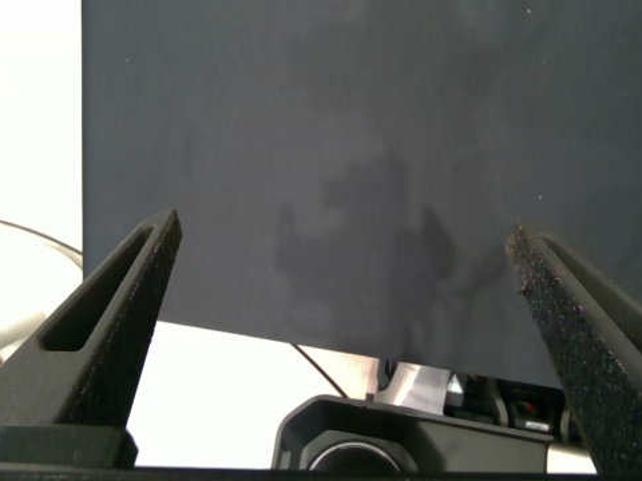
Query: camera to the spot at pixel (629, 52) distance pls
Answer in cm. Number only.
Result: 28
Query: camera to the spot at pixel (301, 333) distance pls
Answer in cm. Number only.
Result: 35
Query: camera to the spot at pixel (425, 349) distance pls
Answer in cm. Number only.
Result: 34
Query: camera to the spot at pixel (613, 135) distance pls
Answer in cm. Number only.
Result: 29
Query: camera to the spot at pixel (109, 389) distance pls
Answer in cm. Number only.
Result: 8
